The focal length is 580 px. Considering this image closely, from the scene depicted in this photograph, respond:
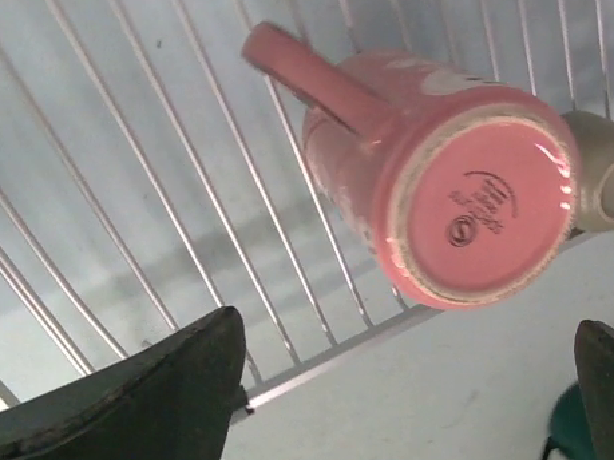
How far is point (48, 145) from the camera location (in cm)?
31.2

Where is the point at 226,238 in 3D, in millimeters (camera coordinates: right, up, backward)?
(-45, -6, -352)

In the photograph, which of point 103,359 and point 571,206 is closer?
point 571,206

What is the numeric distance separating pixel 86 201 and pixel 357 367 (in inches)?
8.09

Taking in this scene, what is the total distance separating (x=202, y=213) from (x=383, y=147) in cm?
17.3

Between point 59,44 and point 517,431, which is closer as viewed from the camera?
point 59,44

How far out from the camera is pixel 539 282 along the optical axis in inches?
16.77

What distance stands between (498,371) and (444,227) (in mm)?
297

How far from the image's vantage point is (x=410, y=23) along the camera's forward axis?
33.1 cm

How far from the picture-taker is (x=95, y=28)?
0.299 meters

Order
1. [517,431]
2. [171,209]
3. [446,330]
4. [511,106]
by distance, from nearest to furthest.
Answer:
[511,106]
[171,209]
[446,330]
[517,431]

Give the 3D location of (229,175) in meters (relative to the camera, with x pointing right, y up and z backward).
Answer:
(-0.041, 0.030, -0.339)

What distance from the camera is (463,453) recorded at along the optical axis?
47.3cm

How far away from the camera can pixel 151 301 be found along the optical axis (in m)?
0.355

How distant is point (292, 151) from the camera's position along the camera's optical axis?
342mm

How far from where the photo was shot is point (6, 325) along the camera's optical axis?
339 millimetres

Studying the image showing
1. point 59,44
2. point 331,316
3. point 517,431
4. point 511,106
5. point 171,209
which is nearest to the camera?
point 511,106

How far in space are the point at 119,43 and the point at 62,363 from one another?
0.181 m

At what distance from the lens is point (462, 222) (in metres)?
0.200

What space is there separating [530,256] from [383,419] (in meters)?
0.265

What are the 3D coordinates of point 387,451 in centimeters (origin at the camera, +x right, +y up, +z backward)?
(6.4, -17.8, -44.8)

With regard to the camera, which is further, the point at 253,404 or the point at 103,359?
the point at 103,359

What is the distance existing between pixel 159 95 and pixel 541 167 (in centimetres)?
20.0
